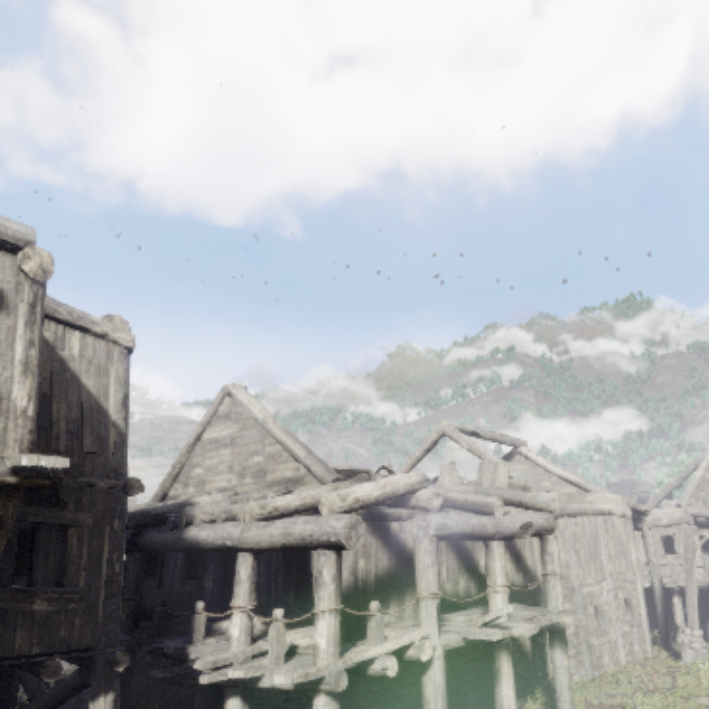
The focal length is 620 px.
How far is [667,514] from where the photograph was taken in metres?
27.4

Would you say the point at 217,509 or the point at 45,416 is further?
the point at 217,509

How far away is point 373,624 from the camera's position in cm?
1014

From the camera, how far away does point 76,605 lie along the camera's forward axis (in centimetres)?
1005

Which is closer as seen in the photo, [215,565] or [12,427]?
[12,427]

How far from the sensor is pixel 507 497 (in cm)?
1536

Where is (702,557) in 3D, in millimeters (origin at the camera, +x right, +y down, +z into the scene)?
(15979, 9376, 25745)

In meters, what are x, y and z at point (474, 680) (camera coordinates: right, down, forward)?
(2.98, 8.14, 14.25)

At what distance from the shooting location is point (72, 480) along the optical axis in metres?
10.4

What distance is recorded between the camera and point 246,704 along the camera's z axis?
10737 mm

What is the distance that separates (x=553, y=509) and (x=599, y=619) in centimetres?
783

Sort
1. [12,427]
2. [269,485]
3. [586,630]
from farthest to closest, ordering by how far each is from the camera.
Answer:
[586,630], [269,485], [12,427]

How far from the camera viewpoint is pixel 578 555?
19.0 meters

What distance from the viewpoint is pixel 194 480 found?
1834cm

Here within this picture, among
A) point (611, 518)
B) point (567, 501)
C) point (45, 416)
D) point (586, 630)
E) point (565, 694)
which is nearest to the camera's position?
point (45, 416)

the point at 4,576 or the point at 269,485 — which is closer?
the point at 4,576

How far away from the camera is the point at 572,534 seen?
62.3 ft

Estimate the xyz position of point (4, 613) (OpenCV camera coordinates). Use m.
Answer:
(-5.08, 3.89, 9.45)

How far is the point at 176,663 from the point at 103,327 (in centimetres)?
681

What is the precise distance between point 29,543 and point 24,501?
3.40 m

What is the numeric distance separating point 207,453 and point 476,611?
28.9 ft

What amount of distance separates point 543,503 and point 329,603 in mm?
7088

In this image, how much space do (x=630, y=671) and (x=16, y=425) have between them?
19.1 m
